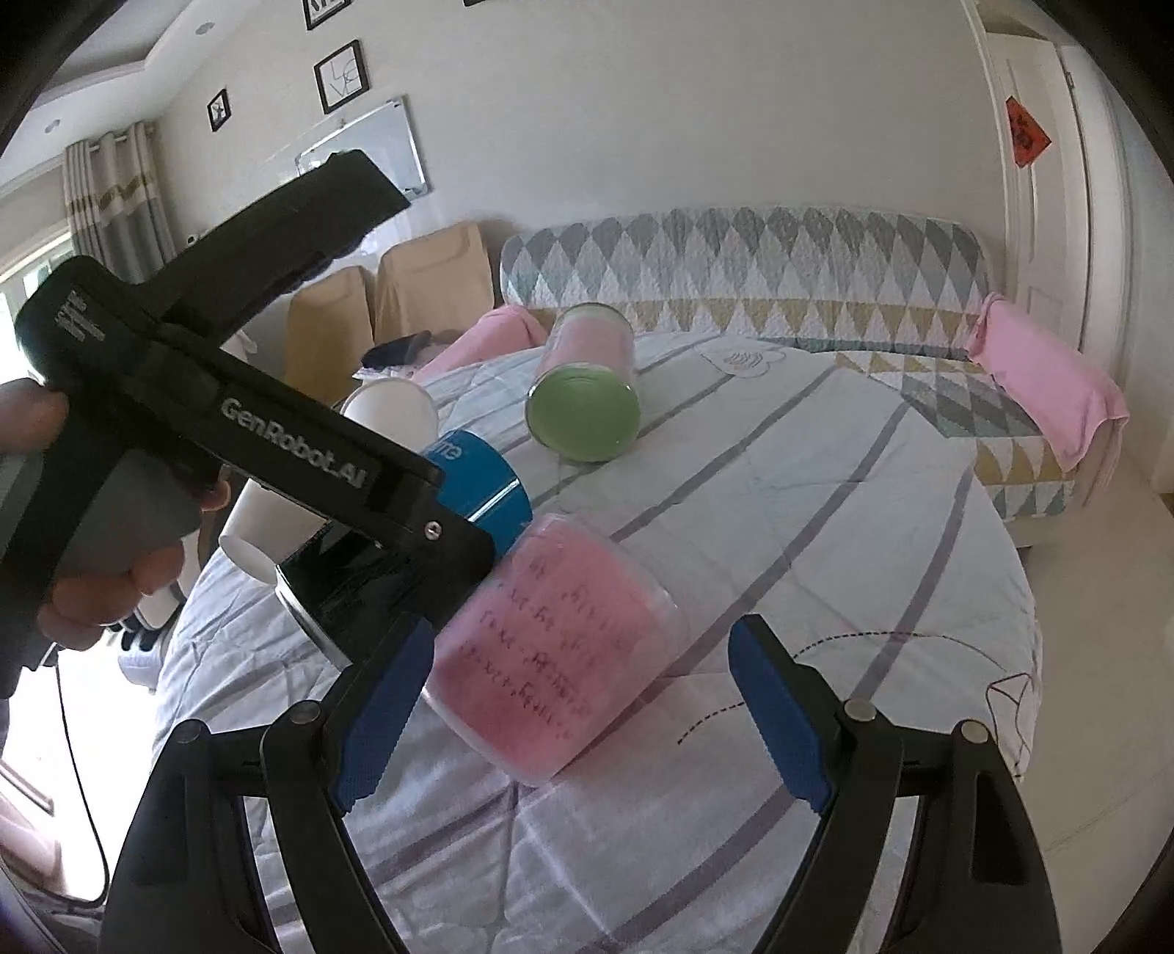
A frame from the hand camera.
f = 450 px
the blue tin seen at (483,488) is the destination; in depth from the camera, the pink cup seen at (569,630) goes farther
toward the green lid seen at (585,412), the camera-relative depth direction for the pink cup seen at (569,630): farther
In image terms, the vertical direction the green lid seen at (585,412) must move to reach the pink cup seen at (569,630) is down.
